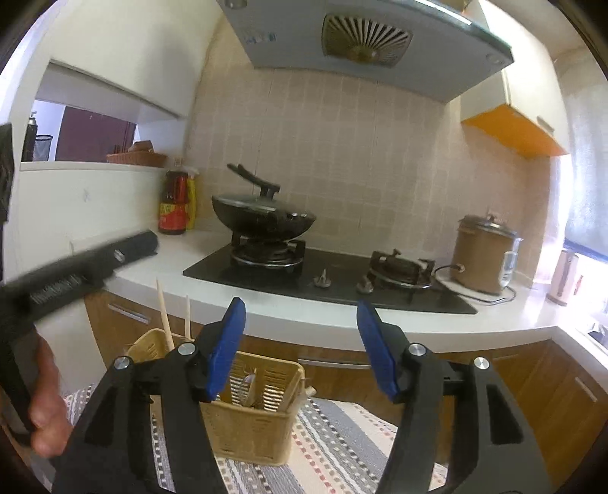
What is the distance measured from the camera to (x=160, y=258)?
1.763 feet

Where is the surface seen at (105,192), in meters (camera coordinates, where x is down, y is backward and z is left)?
(-0.164, -0.496, 0.583)

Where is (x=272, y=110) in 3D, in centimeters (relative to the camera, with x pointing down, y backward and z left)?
(-56.7, -84.2, 12.2)

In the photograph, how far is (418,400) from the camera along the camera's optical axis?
51 mm

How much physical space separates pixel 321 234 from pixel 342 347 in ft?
1.978

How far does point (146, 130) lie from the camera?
845 millimetres

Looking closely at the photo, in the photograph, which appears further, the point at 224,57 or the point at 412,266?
the point at 224,57

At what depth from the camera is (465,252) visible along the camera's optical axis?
67.7cm

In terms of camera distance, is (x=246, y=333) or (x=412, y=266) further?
(x=412, y=266)

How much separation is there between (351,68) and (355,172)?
464 mm

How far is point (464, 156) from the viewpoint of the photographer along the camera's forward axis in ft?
2.710

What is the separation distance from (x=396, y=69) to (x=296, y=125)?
0.488m

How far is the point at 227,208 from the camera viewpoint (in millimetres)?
564

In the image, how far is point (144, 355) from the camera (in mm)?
200

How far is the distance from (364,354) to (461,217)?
2.800 feet

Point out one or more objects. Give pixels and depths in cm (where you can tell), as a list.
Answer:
- spoon (249, 384): 23.1 cm
- black stove (326, 277)
- sauce bottle (173, 205): 76.1 cm
- lidded wok (262, 219): 53.5 cm
- brown rice cooker (486, 258): 60.5 cm

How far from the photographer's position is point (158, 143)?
0.853m
